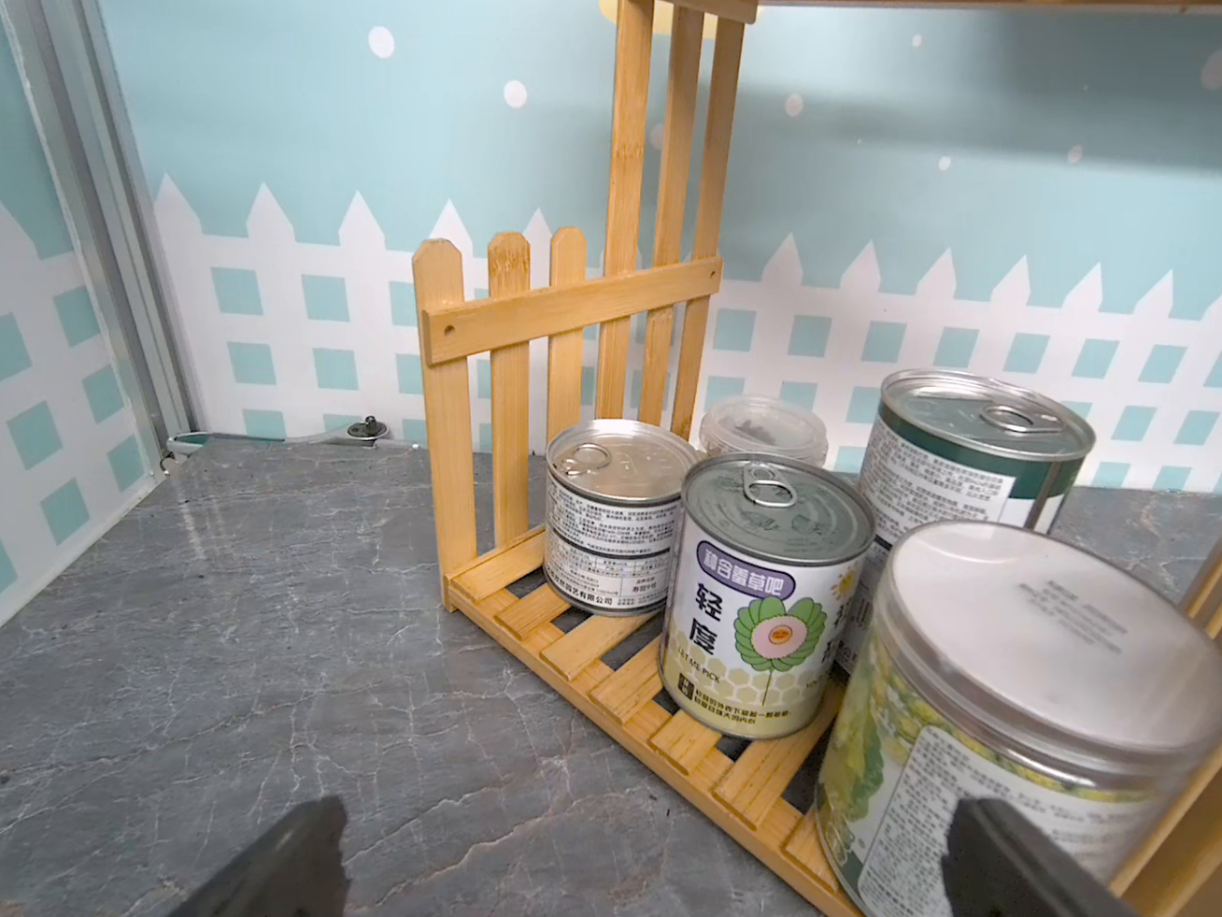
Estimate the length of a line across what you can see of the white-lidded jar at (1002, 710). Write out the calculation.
Real size ≈ 12.4 cm
Endpoints: (853, 899), (1116, 567)
Size in the image = √((1116 − 853)² + (899 − 567)²) = 424 px
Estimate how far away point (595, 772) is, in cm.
25.6
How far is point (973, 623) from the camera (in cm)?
16.4
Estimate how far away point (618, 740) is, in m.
0.257
